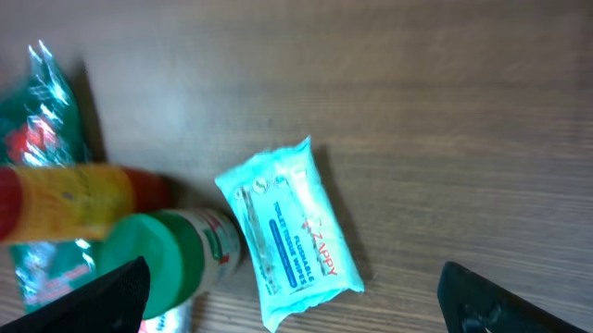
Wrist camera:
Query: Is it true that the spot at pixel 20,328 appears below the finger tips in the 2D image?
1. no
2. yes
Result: 2
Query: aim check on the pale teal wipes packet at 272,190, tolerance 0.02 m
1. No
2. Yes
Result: 1
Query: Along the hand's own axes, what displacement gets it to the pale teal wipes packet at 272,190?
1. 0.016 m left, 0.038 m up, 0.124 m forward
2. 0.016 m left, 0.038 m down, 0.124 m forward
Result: 2
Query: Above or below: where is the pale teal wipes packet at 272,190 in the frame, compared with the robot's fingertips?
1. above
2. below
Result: 1
